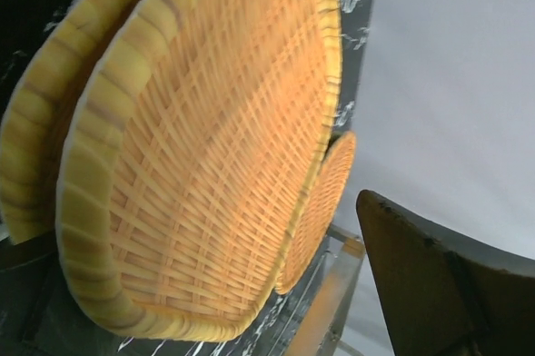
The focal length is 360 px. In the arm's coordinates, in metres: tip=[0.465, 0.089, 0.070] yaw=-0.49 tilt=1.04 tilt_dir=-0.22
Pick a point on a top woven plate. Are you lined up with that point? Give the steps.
Top woven plate: at (214, 140)
Spot straight below the gripper: (193, 171)
Offset right in the image ≈ 0.016 m
Offset up in the image ≈ 0.008 m
Image right, in the arm's axes = (cos(yaw), sin(yaw)) = (cos(-0.49), sin(-0.49)) = (0.882, -0.471)
Image up, in the arm's axes = (-sin(yaw), cos(yaw)) = (0.471, 0.882)
Move = offset right × image right + offset up × image up = 0.016 × (0.882, -0.471) + 0.008 × (0.471, 0.882) = (0.018, 0.000) m
New position = tip + move = (0.465, 0.089) + (0.018, 0.000) = (0.483, 0.089) m
Length of the move = √(0.018² + 0.000²) = 0.018 m
Lined up (within 0.02 m)? 0.018 < 0.02, so yes
